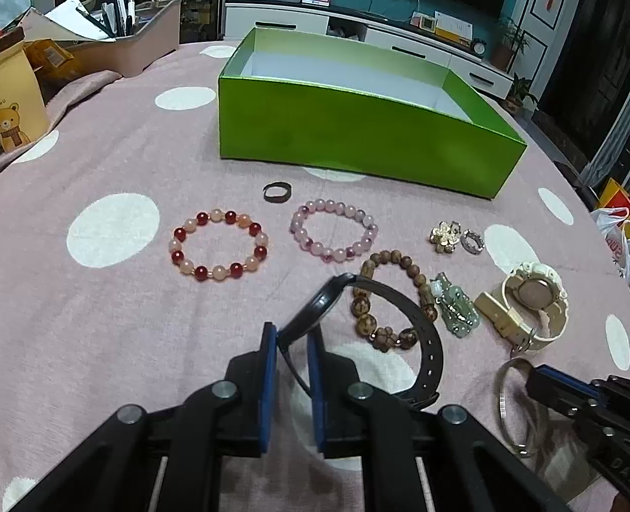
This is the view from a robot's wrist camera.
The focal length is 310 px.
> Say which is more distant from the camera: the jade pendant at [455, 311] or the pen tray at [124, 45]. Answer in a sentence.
As for the jade pendant at [455, 311] and the pen tray at [124, 45], the farther away is the pen tray.
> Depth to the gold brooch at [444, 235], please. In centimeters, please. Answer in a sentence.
The estimated depth of the gold brooch at [444, 235] from the camera is 21.7 cm.
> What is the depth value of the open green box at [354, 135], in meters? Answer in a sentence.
The estimated depth of the open green box at [354, 135] from the camera is 0.227 m.
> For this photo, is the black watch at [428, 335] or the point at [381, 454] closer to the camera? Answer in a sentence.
Looking at the black watch at [428, 335] and the point at [381, 454], what sits nearer the lens is the point at [381, 454].
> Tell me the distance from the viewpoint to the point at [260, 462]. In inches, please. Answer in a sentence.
Relative to the camera, the point at [260, 462] sits at a depth of 4.6 in.
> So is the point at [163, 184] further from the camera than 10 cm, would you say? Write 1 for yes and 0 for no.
1
